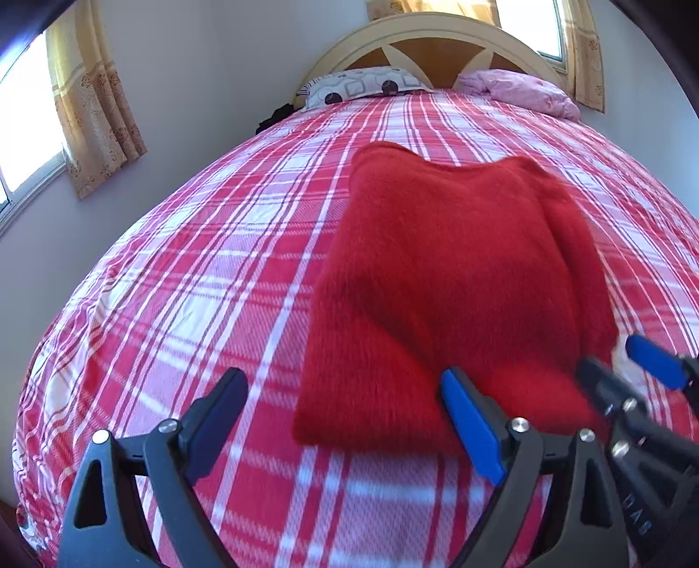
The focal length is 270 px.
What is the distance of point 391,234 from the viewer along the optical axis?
14.1 cm

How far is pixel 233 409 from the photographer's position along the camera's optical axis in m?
0.10

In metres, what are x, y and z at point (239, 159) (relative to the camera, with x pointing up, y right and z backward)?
(0.307, -0.227, -0.505)

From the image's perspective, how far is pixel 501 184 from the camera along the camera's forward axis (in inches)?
6.19

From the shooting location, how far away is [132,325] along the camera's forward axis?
0.20 m

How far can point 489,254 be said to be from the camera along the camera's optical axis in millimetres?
126

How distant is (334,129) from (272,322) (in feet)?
1.86

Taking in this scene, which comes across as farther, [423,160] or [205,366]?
[423,160]

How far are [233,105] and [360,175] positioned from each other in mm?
1942

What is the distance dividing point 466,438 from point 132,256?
0.44 metres

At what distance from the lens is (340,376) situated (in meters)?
0.11

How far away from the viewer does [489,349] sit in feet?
0.37

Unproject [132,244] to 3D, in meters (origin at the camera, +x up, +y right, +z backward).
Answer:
(0.090, -0.345, -0.336)

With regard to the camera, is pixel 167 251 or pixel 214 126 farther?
pixel 214 126

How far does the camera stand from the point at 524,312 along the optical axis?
10.9 cm

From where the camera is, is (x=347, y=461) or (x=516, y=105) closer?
(x=347, y=461)

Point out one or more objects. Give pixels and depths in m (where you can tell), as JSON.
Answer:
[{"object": "garment", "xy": [455, 279], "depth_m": 0.125}, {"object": "headboard", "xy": [437, 39]}, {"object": "bed", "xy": [184, 279], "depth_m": 0.237}]

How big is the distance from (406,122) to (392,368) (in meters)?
0.64
